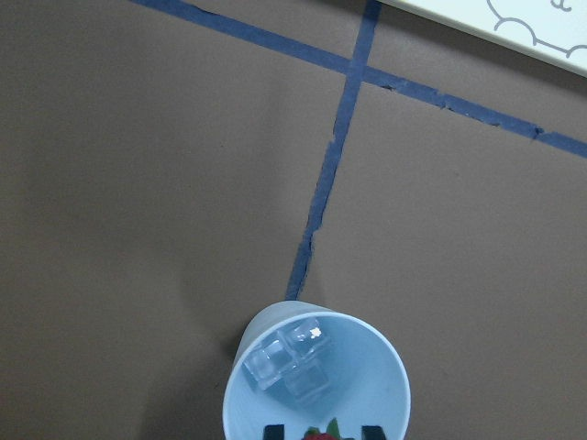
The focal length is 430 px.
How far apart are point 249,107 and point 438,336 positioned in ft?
0.596

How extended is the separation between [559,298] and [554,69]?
5.93 inches

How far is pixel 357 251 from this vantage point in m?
0.259

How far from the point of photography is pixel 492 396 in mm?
272

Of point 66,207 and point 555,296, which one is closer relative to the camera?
point 66,207

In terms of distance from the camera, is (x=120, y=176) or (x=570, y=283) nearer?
(x=120, y=176)

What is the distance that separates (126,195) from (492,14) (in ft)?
0.824

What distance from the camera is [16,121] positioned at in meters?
0.230

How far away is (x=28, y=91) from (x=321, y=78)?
0.535 ft

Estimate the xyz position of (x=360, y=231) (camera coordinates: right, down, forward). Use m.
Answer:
(0.041, 0.005, 0.259)

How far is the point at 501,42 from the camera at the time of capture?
26.8 cm

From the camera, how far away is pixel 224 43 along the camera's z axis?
247 mm

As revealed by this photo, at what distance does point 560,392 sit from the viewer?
0.280 m

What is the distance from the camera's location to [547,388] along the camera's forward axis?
0.278m

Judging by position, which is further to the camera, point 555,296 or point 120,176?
point 555,296

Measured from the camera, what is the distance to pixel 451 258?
268mm

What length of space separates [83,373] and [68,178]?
108 mm

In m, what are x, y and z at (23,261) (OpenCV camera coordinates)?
(-0.147, 0.021, 0.231)

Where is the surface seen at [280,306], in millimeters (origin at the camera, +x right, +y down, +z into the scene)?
(-8, 46, 234)

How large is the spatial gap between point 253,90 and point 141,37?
6.9 centimetres

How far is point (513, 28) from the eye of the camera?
0.894 feet
